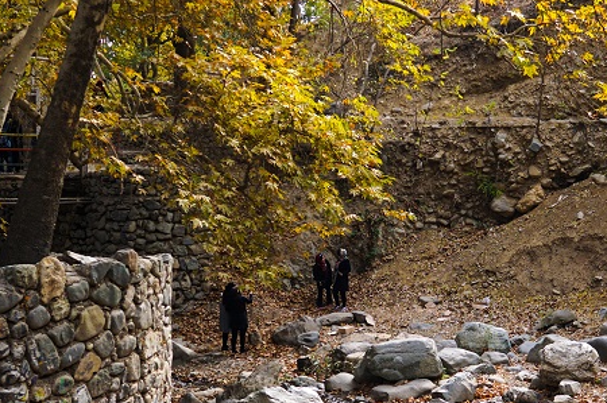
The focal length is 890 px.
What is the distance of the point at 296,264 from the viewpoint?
19386mm

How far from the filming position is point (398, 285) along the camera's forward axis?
1926cm

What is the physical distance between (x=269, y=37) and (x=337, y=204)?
8.09 feet

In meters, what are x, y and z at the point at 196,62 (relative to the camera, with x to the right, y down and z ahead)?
(-1.23, -1.63, 10.75)

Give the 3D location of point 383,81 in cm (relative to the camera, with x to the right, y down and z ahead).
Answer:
(220, -326, 2408)

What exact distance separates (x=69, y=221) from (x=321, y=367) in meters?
7.24

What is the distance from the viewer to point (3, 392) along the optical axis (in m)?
5.86

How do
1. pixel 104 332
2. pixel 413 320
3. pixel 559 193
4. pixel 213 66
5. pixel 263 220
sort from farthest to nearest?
1. pixel 559 193
2. pixel 413 320
3. pixel 263 220
4. pixel 213 66
5. pixel 104 332

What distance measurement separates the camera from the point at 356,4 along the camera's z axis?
39.5 feet

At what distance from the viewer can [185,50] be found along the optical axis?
529 inches

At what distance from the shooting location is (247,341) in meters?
15.4

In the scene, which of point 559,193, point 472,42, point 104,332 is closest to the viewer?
point 104,332

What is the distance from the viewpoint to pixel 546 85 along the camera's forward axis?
73.3ft

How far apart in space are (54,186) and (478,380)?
22.5 ft

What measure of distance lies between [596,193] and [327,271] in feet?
21.1

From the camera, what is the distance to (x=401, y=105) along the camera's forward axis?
2398cm

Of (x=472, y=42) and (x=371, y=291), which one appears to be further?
(x=472, y=42)

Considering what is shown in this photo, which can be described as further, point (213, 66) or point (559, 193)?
point (559, 193)

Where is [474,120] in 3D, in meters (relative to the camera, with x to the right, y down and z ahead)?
(4.35, -2.06, 22.27)

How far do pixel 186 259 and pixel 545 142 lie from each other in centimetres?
902

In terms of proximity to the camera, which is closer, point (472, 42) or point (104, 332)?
point (104, 332)

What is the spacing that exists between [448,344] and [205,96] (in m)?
5.95

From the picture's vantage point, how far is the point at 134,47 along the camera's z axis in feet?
44.8
